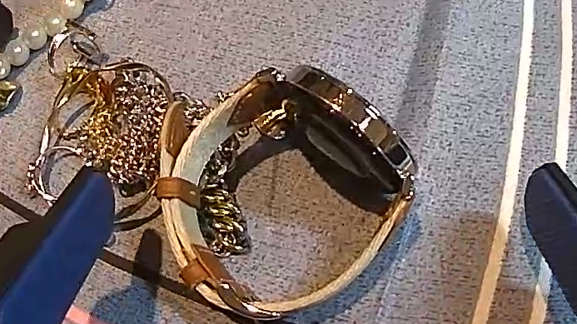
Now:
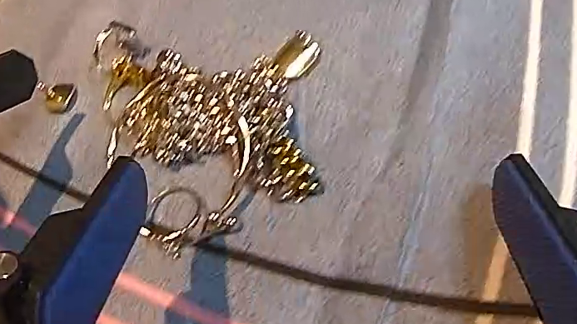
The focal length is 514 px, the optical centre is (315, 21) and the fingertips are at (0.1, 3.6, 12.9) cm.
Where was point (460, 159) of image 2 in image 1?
[443, 212]
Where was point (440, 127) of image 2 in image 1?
[422, 177]
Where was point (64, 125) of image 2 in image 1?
[5, 126]
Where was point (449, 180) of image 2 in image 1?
[430, 233]
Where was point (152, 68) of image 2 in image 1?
[112, 78]
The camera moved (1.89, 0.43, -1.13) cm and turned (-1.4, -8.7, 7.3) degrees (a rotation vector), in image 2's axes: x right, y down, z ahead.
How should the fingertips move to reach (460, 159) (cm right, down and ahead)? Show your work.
Same point in image 1: (443, 212)
Lens distortion: large, but it has little effect on this depth
Without the rotation = (443, 212) rotated by (1.4, 8.7, -7.3) degrees = (552, 184)
Disparity in x = 552 − 460 = 92 px
Pixels from centre = 552 − 315 = 237 px
Depth = (focal length × move right − pixels from centre × move ahead) / disparity = (514 × 1.89 − 237 × (-1.13)) / 92 = (971.46 − (-267.81)) / 92 = 1239.27 / 92 = 13.5 cm
Right of the camera ≈ 4.0 cm
Down from the camera ≈ 3.8 cm
From the fingertips = (right, down, depth) − fingertips = (4.0, 3.8, 13.5) − (0.1, 3.6, 12.9) = (3.9, 0.2, 0.6) cm
Is that point where the fingertips would close? maybe
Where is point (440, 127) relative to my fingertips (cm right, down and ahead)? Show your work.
Same point in image 1: (422, 177)
Lens distortion: small
Without the rotation = (422, 177) rotated by (1.4, 8.7, -7.3) degrees = (525, 150)
Disparity in x = 525 − 440 = 85 px
Pixels from centre = 525 − 315 = 210 px
Depth = (focal length × move right − pixels from centre × move ahead) / disparity = (514 × 1.89 − 210 × (-1.13)) / 85 = (971.46 − (-237.3)) / 85 = 1208.76 / 85 = 14.2 cm
Right of the camera ≈ 3.6 cm
Down from the camera ≈ 3.0 cm
From the fingertips = (right, down, depth) − fingertips = (3.6, 3.0, 14.2) − (0.1, 3.6, 12.9) = (3.5, -0.6, 1.3) cm
Is that point where the fingertips would close? maybe
